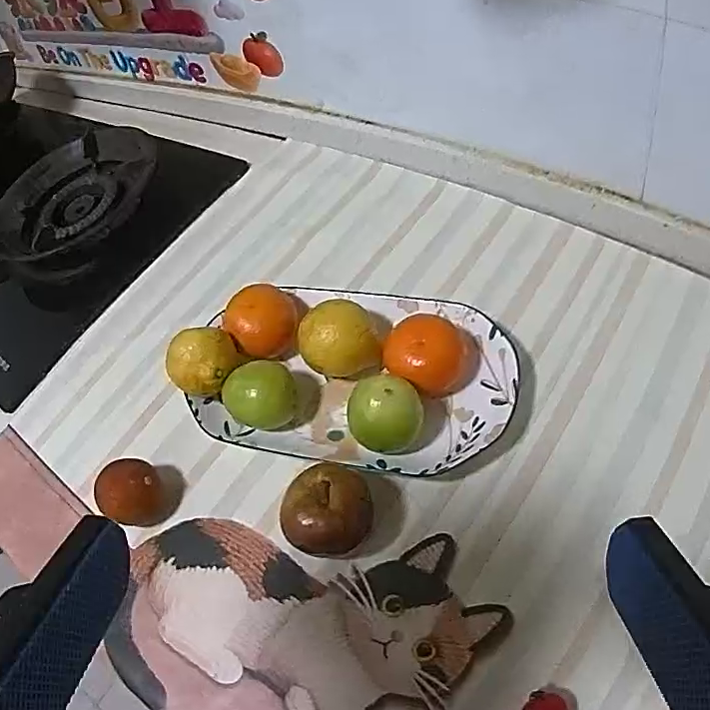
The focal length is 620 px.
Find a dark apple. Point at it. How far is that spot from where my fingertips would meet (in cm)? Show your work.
Where the fingertips would meet: at (370, 521), depth ≈ 12.9 cm
Dark apple: at (328, 511), depth ≈ 39.5 cm
Ahead = object depth - fingertip depth = 39.5 - 12.9 = 26.6 cm
Right of the fingertips ≈ -2.6 cm
Down from the fingertips ≈ 6.8 cm
Straight-line distance = sqrt(ahead^2 + right^2 + down^2) = sqrt(26.6^2 + (-2.6)^2 + 6.8^2) = 27.6 cm
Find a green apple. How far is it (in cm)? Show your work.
Location: (382, 408)
Opposite edges: (380, 452), (390, 374)
Size in pixels = sqrt((390 - 380)^2 + (452 - 374)^2) = 79 px
Real size ≈ 5.6 cm
Depth = focal length * real size / size in pixels = 620 * 5.6 / 79 = 43.9 cm
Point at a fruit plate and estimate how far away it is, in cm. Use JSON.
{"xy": [471, 417], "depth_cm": 46.7}
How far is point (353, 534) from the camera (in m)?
0.396
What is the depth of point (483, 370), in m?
0.485
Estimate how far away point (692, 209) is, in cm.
48.5
